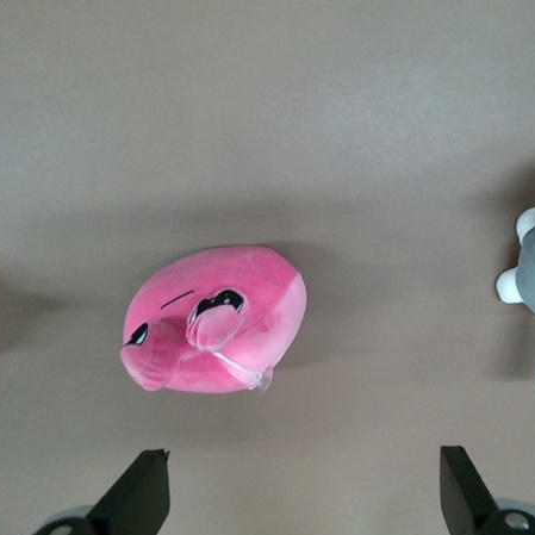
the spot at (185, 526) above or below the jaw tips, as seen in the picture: Below
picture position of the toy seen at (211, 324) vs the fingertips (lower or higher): Higher
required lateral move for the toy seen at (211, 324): Left
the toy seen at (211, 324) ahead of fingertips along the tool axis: 0.194 metres
